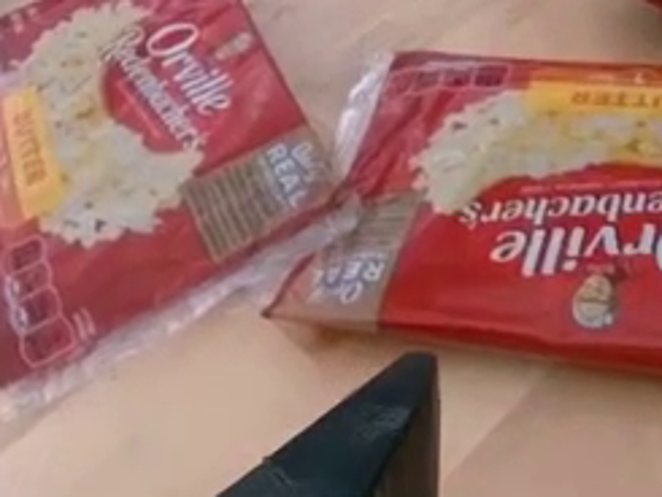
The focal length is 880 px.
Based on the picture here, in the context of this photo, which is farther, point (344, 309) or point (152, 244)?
point (152, 244)

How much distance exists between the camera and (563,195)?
21.4cm

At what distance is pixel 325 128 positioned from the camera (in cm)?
27.8

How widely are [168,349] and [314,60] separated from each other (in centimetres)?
11.6

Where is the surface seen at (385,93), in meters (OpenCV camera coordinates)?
(0.017, -0.048, 0.272)

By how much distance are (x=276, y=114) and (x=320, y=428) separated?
7.49 inches

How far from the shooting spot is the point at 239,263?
240mm

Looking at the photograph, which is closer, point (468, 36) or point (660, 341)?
point (660, 341)

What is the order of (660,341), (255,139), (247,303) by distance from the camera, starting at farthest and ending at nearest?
(255,139), (247,303), (660,341)

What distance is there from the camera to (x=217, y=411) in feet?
0.735

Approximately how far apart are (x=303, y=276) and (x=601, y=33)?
0.127m

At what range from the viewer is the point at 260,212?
0.806 ft

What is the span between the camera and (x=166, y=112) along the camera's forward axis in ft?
0.928

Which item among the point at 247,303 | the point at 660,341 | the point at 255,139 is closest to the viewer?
the point at 660,341

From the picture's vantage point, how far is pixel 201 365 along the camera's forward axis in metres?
0.233

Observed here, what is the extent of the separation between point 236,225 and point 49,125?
0.086 m

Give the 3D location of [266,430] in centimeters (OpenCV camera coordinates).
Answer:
(-1.5, 4.4, 21.6)

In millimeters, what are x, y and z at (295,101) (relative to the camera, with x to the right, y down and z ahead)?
(-9, -44, 268)

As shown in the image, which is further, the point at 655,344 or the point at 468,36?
the point at 468,36

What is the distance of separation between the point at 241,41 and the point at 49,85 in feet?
0.219

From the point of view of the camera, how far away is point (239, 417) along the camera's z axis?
0.221 metres

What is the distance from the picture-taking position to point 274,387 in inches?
8.79
